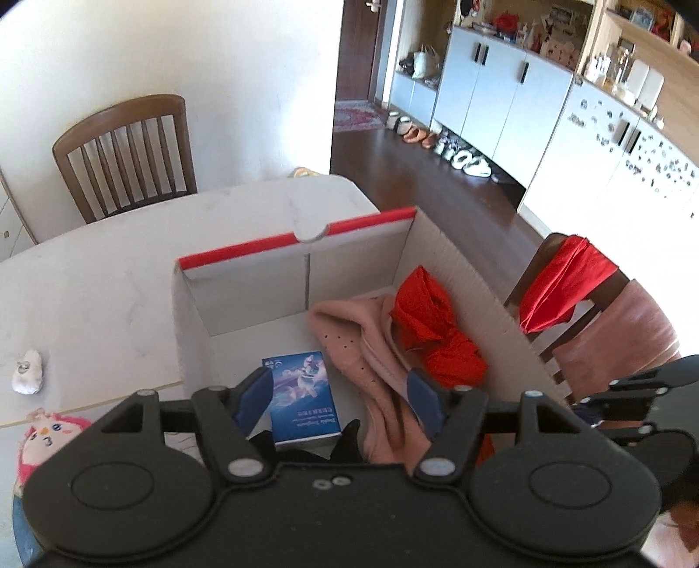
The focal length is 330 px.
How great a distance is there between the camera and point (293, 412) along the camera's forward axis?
229mm

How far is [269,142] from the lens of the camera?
3.568ft

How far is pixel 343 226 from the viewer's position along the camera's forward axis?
0.828 feet

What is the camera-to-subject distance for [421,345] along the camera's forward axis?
244 millimetres

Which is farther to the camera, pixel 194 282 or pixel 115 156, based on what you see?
pixel 115 156

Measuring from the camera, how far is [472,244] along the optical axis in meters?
1.537

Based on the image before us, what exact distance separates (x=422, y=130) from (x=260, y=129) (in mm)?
1621

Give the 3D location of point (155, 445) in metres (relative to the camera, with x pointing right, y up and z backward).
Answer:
(-0.043, -0.034, -0.060)

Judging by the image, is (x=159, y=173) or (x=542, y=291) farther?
(x=159, y=173)

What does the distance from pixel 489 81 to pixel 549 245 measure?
175.2 cm

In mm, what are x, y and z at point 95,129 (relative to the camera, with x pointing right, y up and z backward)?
(-725, 492, -650)

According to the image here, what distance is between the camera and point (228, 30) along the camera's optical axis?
0.694 metres

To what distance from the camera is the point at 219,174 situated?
1.094 m

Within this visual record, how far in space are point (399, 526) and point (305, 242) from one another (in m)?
0.222

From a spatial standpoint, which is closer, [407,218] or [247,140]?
[407,218]

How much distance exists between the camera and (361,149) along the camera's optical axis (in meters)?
2.052

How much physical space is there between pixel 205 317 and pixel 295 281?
8.5cm

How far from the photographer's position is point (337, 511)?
49 millimetres

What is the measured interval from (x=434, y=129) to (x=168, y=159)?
2.020 metres

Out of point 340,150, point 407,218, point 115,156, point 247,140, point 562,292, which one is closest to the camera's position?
point 407,218

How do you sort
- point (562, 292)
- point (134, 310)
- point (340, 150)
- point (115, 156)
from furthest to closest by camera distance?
point (340, 150) > point (115, 156) > point (562, 292) > point (134, 310)

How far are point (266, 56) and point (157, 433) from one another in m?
1.125

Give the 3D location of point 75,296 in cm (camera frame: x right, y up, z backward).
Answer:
(-33.4, 0.2, -30.7)
